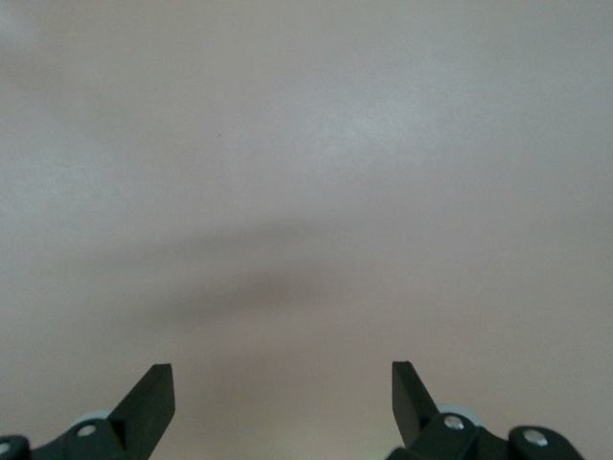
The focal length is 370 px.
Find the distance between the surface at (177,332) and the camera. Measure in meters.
0.64 meters.
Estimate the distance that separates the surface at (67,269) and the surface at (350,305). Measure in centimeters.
48 centimeters.
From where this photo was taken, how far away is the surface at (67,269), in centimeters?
62 centimeters.
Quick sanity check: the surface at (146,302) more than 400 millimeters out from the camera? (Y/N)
Y.
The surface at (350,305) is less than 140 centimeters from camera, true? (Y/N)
Y.
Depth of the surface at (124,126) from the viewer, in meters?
0.59 meters.
